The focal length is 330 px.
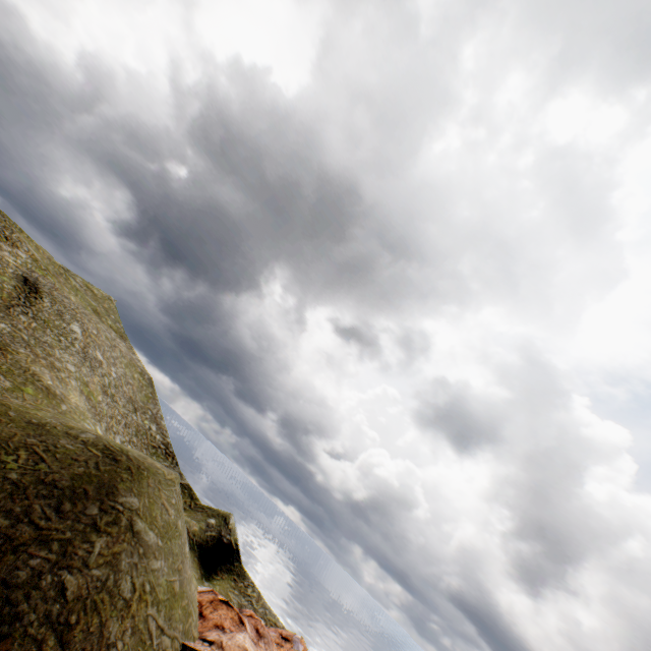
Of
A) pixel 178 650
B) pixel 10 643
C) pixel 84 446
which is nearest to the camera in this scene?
pixel 10 643

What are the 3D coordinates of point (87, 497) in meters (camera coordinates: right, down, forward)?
(-12.89, 9.36, 17.67)

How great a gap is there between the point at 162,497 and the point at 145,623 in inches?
261

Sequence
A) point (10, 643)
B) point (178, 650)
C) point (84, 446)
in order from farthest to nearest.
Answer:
point (84, 446) → point (178, 650) → point (10, 643)

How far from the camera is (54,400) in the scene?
27.0 metres

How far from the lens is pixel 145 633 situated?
16.3 meters

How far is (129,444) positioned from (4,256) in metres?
28.1

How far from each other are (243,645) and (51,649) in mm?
12719

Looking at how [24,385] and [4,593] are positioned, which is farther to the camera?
[24,385]

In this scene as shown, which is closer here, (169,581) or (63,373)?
(169,581)

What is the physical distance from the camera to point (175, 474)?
24156 millimetres

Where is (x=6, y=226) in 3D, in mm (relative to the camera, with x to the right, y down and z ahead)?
(-44790, -13930, 45719)

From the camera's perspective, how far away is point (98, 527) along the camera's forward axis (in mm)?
16922

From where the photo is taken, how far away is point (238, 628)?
22.7 meters

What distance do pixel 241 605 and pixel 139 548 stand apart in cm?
2147

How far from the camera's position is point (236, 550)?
125 feet

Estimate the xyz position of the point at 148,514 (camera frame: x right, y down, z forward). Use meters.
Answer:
(-10.83, 11.51, 19.86)

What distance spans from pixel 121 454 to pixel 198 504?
25.3 meters

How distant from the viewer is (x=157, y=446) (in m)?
46.9

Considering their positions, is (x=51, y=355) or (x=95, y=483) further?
(x=51, y=355)

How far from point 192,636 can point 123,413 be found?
31231mm

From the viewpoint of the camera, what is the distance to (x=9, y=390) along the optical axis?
23984 mm

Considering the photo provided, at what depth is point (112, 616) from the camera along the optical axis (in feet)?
49.3
